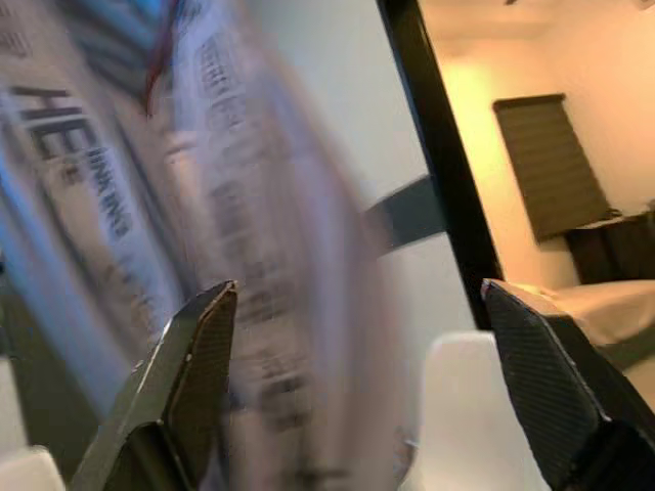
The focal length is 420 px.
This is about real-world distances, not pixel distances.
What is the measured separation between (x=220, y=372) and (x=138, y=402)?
0.02m

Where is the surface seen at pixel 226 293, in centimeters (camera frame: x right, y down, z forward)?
(-2.6, 1.4, 10.5)

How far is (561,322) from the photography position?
86 millimetres

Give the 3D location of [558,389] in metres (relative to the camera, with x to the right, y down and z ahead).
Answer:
(0.043, 0.028, 0.075)

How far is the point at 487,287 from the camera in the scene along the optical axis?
109mm

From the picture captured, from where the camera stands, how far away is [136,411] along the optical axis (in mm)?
67

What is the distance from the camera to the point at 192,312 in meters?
0.09

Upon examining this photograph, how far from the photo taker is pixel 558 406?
75mm

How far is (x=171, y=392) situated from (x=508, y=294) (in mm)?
79

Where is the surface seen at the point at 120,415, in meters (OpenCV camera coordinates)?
(-0.033, 0.029, 0.065)

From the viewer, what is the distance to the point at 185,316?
0.09 meters

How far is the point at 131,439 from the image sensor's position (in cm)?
6.5

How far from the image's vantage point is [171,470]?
69mm

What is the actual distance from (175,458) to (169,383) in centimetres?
1.3

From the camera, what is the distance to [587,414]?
0.219 ft
